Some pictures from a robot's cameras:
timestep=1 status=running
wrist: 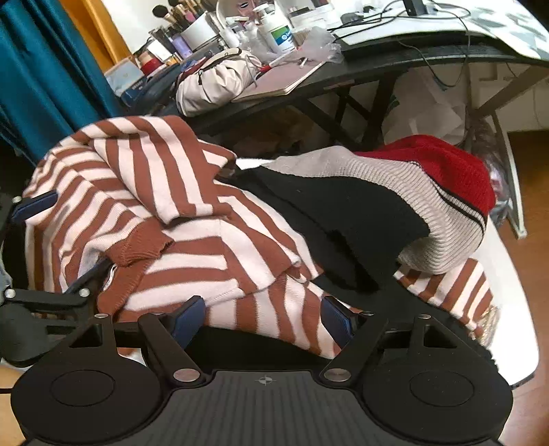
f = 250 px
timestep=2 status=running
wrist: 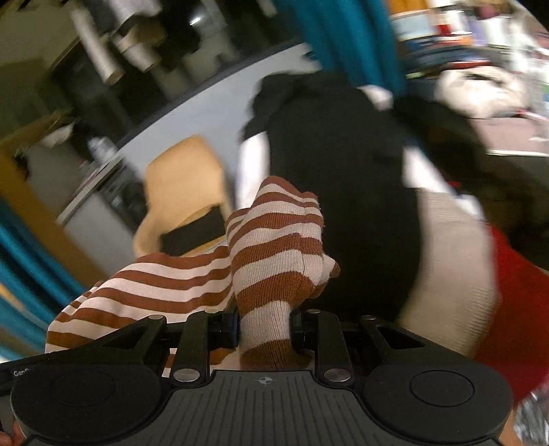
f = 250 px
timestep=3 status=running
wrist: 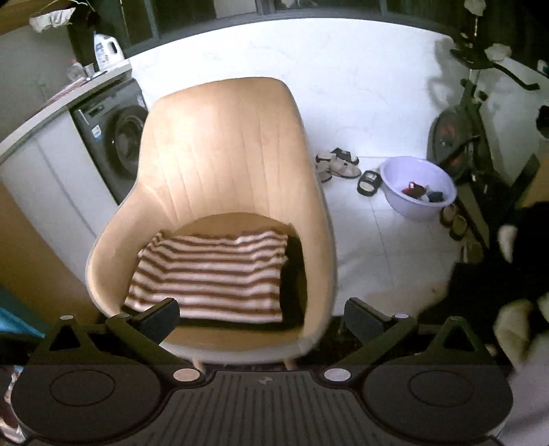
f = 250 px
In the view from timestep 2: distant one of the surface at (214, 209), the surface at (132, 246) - The surface at (132, 246)
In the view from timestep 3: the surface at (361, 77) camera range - 1.238 metres
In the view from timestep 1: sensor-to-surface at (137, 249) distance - 0.185 metres
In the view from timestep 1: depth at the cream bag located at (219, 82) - 0.485 metres
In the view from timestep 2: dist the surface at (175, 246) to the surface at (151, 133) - 1.518 metres
